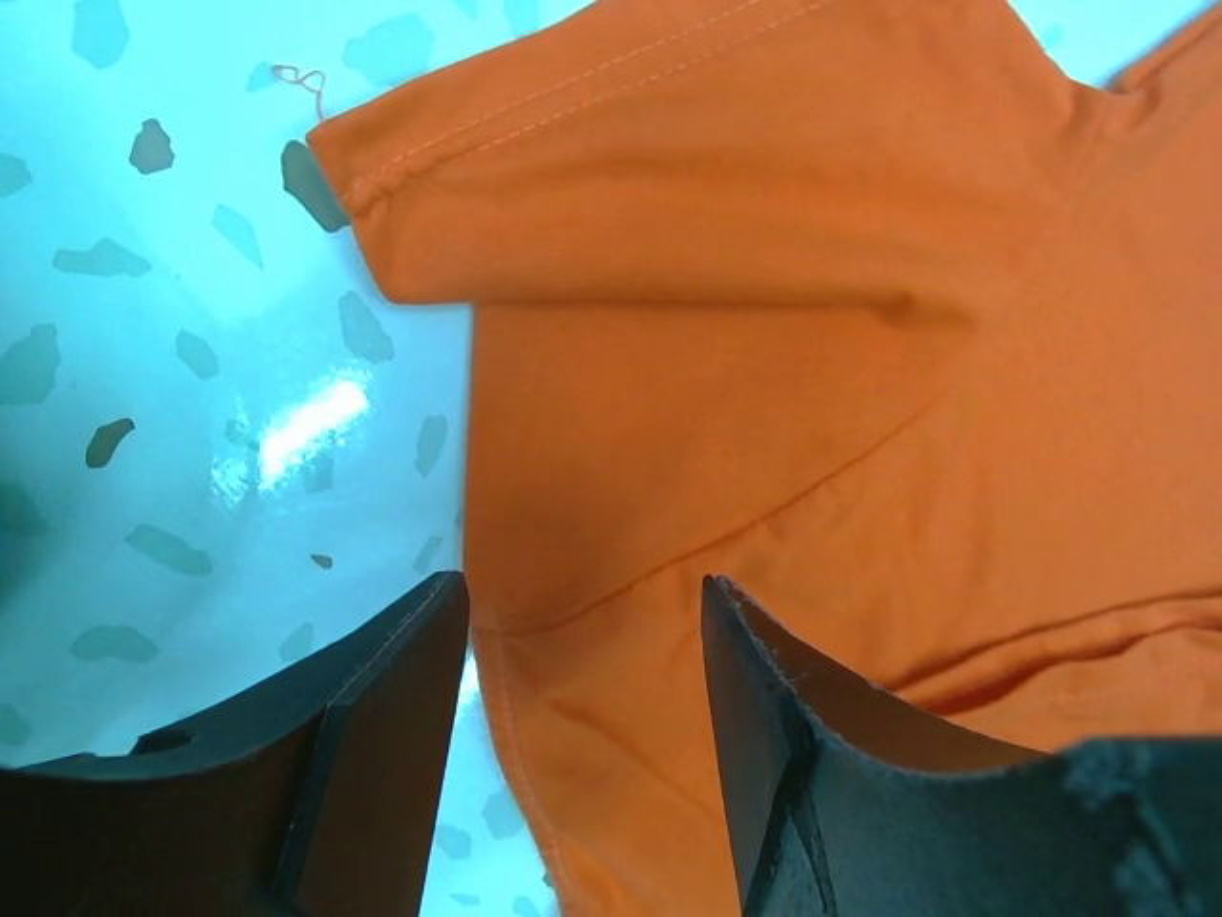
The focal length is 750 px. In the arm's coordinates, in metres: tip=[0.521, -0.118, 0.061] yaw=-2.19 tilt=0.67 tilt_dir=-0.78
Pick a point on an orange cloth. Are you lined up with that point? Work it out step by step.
Orange cloth: pixel (846, 295)
Spot straight below the gripper: (566, 531)
Offset right in the image ≈ 0.072 m
Offset up in the image ≈ 0.060 m
Image right, in the arm's axes = (cos(yaw), sin(yaw)) = (cos(-2.19), sin(-2.19)) = (-0.580, -0.814)
Image up, in the arm's axes = (-sin(yaw), cos(yaw)) = (0.814, -0.580)
Move = offset right × image right + offset up × image up = 0.072 × (-0.580, -0.814) + 0.060 × (0.814, -0.580) = (0.007, -0.093) m
New position = tip + move = (0.521, -0.118) + (0.007, -0.093) = (0.528, -0.211) m
Distance to move = √(0.007² + (-0.093)²) = 0.093 m
Lined up (within 0.02 m)? 0.093 ≥ 0.02, so no
